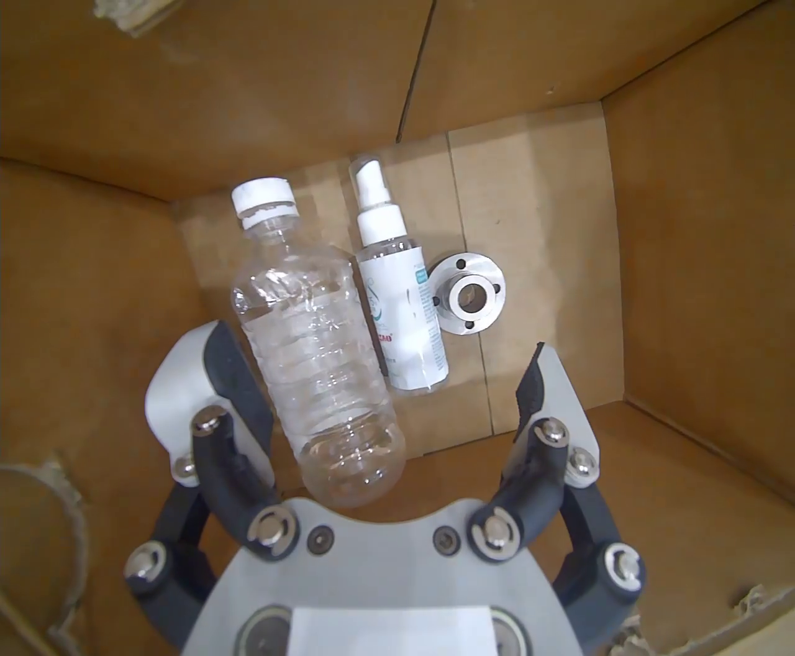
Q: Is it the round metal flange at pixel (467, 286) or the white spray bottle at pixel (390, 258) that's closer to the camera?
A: the white spray bottle
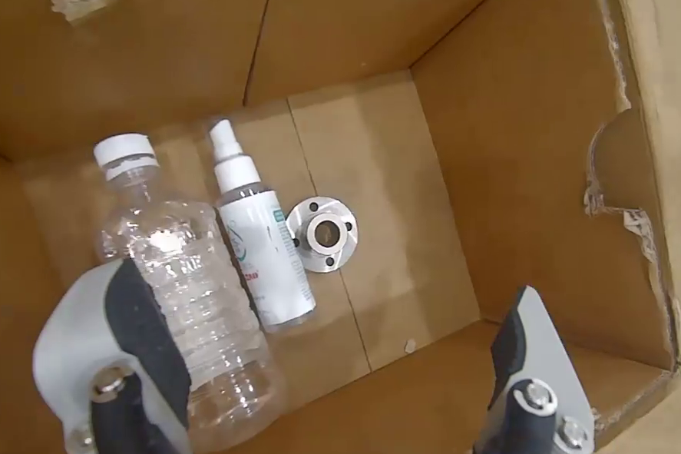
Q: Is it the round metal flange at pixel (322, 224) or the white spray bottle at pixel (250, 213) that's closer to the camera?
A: the white spray bottle
